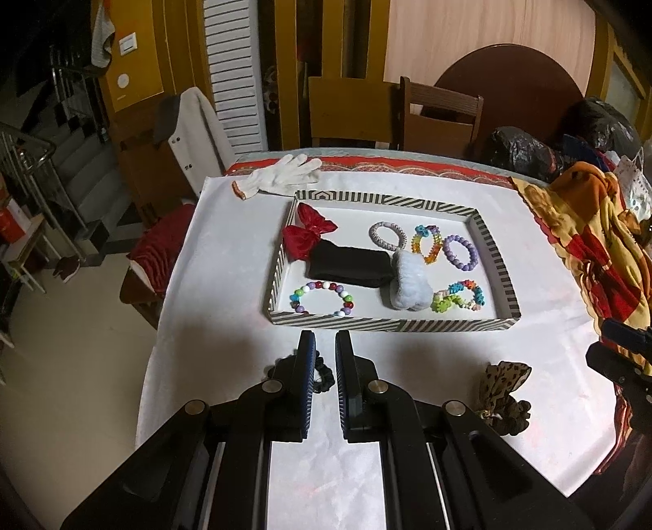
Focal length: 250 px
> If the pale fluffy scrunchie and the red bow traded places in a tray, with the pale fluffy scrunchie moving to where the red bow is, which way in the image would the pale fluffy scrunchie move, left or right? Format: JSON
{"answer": "left"}
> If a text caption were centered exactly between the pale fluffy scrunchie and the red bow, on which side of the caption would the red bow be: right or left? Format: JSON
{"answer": "left"}
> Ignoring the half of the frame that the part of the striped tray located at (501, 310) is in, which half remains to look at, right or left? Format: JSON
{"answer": "left"}
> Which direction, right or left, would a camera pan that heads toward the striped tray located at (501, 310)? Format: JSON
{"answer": "right"}
